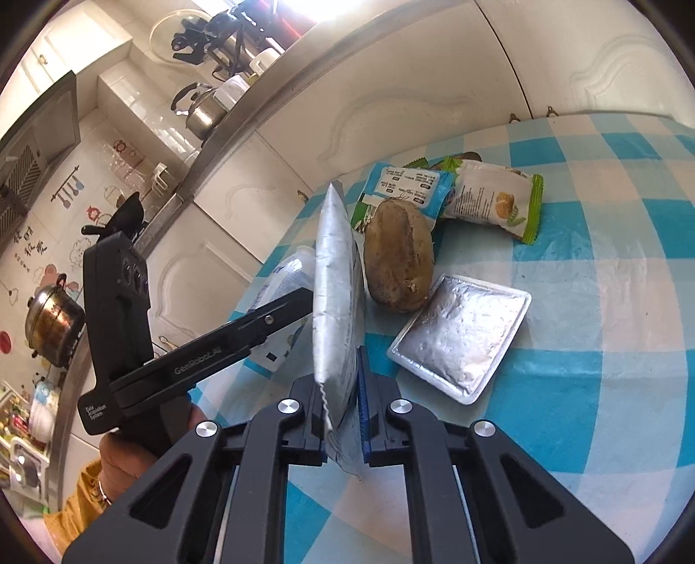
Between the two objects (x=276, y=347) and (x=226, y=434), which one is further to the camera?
(x=276, y=347)

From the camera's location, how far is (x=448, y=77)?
22.5 cm

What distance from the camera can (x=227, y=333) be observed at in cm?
12.2

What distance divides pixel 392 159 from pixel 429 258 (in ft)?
0.83

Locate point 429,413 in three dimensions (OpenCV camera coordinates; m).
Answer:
(0.024, 0.038, 0.072)

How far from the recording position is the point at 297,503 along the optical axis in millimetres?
120

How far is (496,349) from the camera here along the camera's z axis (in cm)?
10.7

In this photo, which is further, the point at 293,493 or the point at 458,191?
the point at 458,191

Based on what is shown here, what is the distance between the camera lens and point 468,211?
0.532 ft

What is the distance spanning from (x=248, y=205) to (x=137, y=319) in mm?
538

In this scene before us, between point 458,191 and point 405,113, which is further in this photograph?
point 405,113

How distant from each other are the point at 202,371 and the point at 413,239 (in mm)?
133

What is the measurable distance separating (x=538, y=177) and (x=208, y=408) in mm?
362

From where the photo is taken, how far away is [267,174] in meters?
0.49

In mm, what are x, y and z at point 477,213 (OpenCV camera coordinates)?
(85, -49, 158)

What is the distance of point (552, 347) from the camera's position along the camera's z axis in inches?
3.88

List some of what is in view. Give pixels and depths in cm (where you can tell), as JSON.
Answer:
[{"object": "silver pouch", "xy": [337, 282], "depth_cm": 10.0}, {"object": "potato", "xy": [400, 260], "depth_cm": 15.6}, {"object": "checked tablecloth", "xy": [608, 330]}, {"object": "foil tray", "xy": [463, 336], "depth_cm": 12.4}]

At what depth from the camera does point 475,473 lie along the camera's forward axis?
0.169ft
